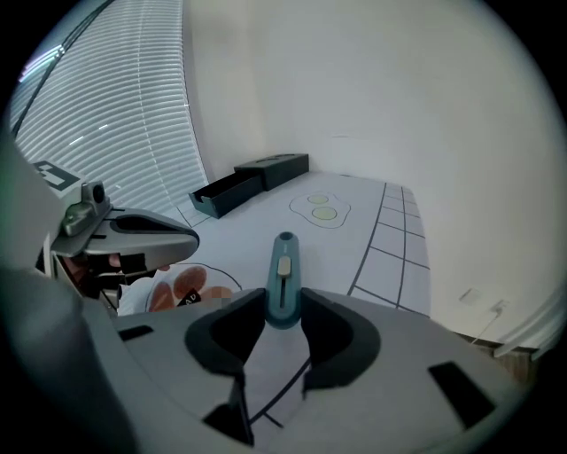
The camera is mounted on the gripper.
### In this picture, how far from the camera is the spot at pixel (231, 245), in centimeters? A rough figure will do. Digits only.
20

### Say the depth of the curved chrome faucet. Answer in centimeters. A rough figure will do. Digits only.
no curved chrome faucet in view

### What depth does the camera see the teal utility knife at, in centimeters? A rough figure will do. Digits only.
13

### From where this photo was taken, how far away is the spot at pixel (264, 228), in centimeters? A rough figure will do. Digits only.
23

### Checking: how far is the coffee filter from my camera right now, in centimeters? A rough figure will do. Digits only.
not visible

